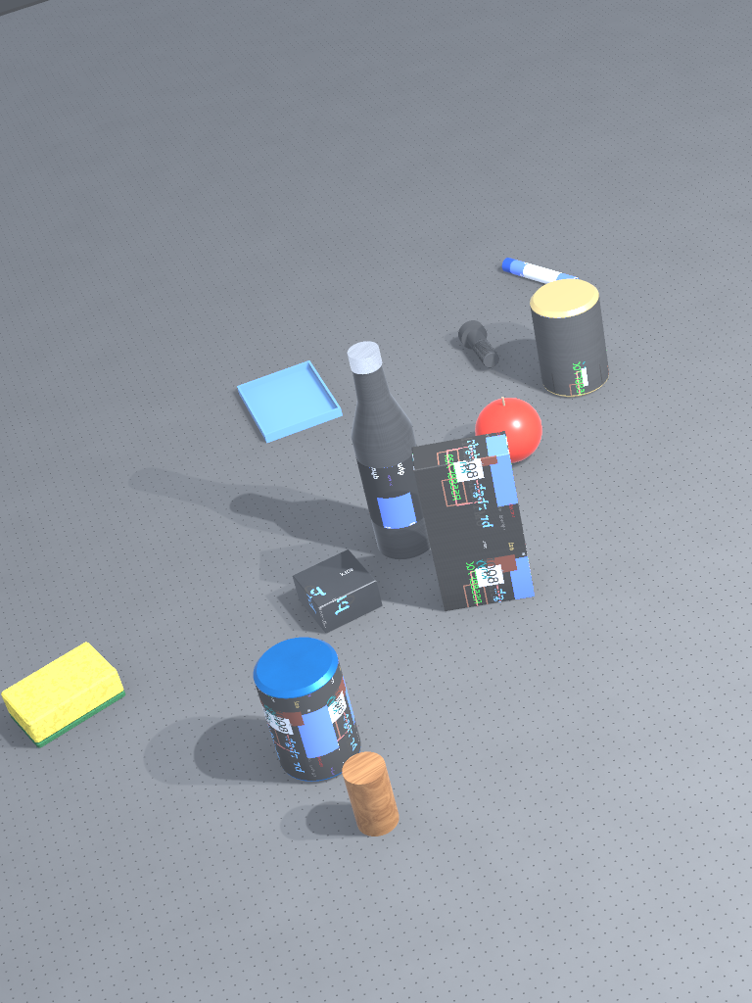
Tell me the distance between the box at (337,591) and the surface at (581,349). -> approx 1.3 feet
Depth check: is the marker at (533,271) in front of the surface at (330,715) from the camera's point of view? (yes/no) -> No
How far into the scene is the box at (337,591), counting from the camera? -> It's about 5.5 feet away.
So which is further, the can at (306,708) or the surface at (556,253)? -> The surface at (556,253) is further away.
The can at (306,708) from the marker at (533,271), distance? -> Estimated: 2.7 feet.
